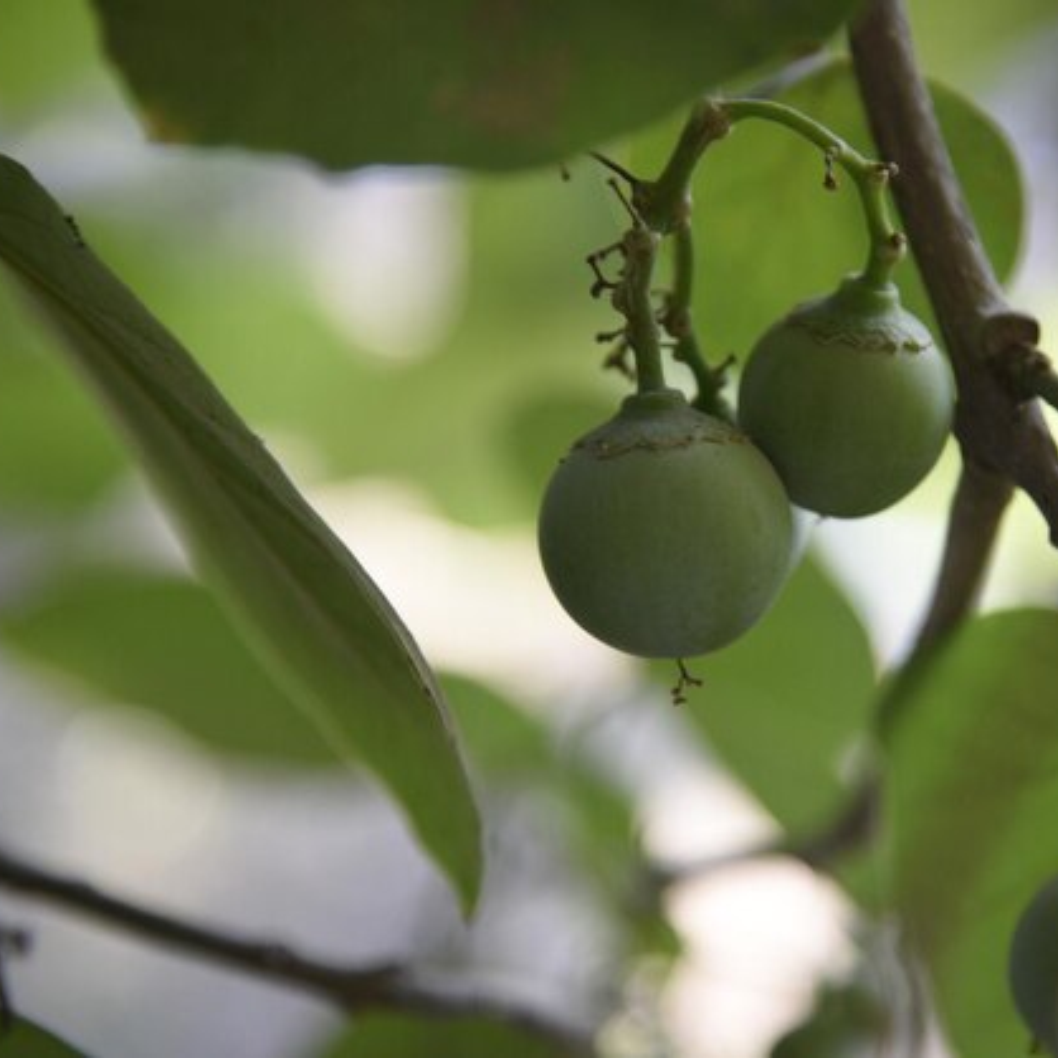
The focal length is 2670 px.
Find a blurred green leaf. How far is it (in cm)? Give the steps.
Position in the image: (808, 221)
Opposite edges: (697, 246), (1011, 155)
Apparent size = √((1011 - 697)² + (246 - 155)²) = 327 px
Real size ≈ 2.3 cm
Distance = focal length × real size / apparent size = 2670 × 2.3 / 327 = 18.8 cm
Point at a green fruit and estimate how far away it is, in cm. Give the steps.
Position in the image: (664, 530)
Opposite edges: (631, 398), (697, 654)
Apparent size = √((697 - 631)² + (654 - 398)²) = 264 px
Real size ≈ 1.5 cm
Distance = focal length × real size / apparent size = 2670 × 1.5 / 264 = 15.2 cm
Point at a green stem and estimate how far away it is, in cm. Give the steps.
Position in the image: (818, 135)
Opposite edges: (674, 150), (887, 201)
Apparent size = √((887 - 674)² + (201 - 150)²) = 219 px
Real size ≈ 1.3 cm
Distance = focal length × real size / apparent size = 2670 × 1.3 / 219 = 15.8 cm
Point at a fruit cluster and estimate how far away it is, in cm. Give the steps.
Position in the image: (732, 489)
Opposite edges: (565, 606), (930, 337)
Apparent size = √((930 - 565)² + (606 - 337)²) = 453 px
Real size ≈ 2.6 cm
Distance = focal length × real size / apparent size = 2670 × 2.6 / 453 = 15.3 cm
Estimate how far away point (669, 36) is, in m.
0.151
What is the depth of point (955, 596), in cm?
19.2
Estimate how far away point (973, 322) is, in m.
0.159
